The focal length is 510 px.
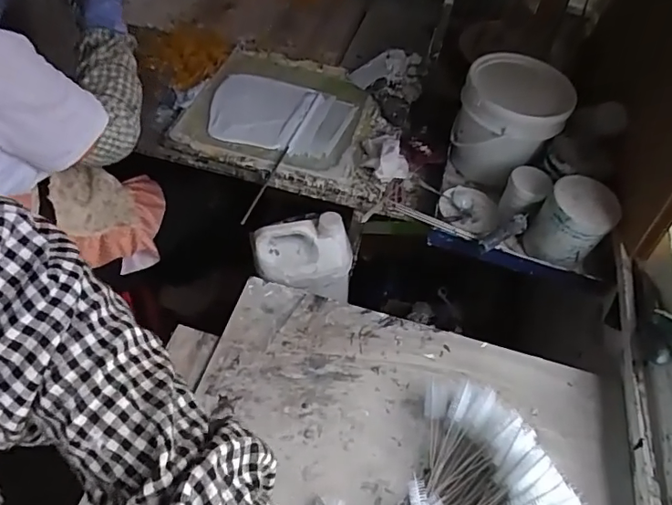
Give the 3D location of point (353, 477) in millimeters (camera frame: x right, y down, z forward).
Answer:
(22, 282, 645)

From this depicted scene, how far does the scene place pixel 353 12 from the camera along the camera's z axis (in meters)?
1.51

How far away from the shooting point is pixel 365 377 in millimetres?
725

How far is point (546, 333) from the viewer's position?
1.16 m

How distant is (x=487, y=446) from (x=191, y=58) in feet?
3.14

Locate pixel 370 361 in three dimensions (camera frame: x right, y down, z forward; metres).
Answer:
(0.050, 0.157, 0.740)

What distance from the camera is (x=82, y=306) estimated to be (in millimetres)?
307

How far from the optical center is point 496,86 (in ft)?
2.85

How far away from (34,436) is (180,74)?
2.997 ft

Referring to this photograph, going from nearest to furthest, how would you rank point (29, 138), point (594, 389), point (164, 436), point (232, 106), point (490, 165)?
1. point (164, 436)
2. point (29, 138)
3. point (594, 389)
4. point (490, 165)
5. point (232, 106)

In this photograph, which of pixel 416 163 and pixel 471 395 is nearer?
pixel 471 395

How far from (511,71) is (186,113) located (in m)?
0.62

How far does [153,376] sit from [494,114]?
726 millimetres

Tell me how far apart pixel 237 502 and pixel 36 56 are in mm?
609

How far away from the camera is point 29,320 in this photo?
28.1 cm

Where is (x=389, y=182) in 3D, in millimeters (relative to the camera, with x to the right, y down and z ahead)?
(101, -131, 956)

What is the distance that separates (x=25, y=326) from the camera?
281mm

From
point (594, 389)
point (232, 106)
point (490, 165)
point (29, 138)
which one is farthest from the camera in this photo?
point (232, 106)

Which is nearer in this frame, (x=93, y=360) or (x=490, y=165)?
(x=93, y=360)

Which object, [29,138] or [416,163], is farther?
[416,163]

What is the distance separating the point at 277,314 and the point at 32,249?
1.622 ft

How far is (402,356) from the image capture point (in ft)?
2.45

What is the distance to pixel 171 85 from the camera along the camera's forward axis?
1073mm
